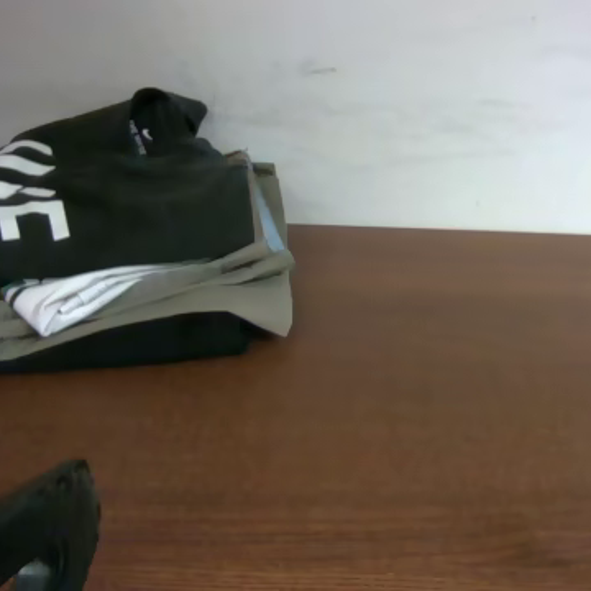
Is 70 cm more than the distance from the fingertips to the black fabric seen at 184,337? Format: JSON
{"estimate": true}

